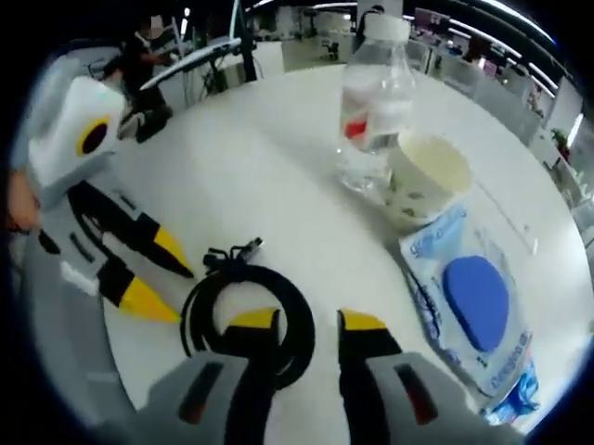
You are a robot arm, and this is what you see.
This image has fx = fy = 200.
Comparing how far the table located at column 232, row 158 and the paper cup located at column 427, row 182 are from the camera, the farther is the table.
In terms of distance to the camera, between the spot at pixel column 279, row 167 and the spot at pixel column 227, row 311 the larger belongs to the spot at pixel column 279, row 167.
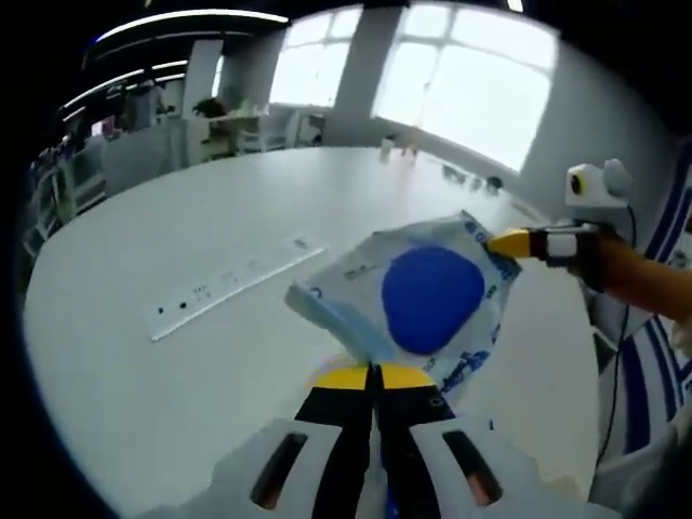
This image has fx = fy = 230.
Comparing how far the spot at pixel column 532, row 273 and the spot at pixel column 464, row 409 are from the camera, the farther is the spot at pixel column 532, row 273.
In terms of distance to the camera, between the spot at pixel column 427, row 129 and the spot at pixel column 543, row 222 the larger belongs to the spot at pixel column 427, row 129.
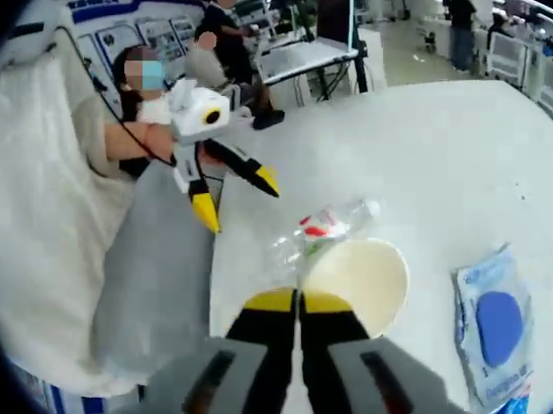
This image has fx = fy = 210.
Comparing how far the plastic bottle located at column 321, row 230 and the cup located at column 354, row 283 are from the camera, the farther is the plastic bottle.
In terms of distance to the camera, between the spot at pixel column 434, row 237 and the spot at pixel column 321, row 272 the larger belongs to the spot at pixel column 434, row 237.
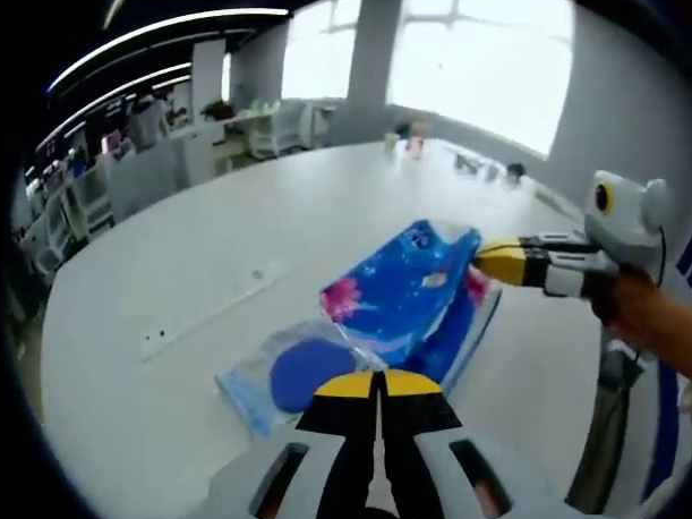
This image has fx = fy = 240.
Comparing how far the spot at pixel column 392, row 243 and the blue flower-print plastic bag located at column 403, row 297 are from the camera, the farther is the spot at pixel column 392, row 243.
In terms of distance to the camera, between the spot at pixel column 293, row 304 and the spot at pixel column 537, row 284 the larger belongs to the spot at pixel column 293, row 304.
